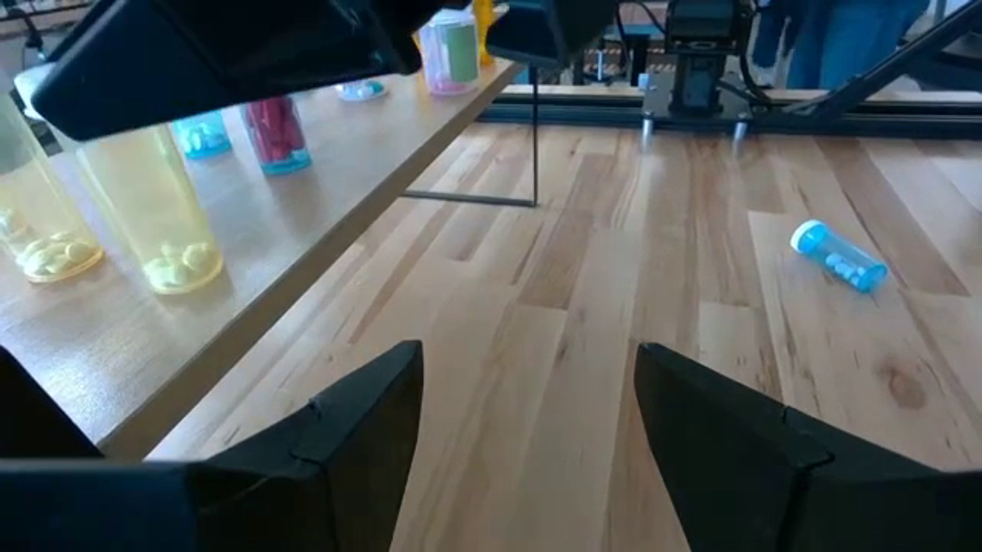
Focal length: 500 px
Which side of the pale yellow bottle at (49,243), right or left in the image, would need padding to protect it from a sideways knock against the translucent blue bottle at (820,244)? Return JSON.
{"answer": "right"}

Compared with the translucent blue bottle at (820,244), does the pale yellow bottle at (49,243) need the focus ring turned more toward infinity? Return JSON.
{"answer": "no"}

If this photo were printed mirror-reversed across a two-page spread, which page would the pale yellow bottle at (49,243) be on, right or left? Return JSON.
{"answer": "right"}

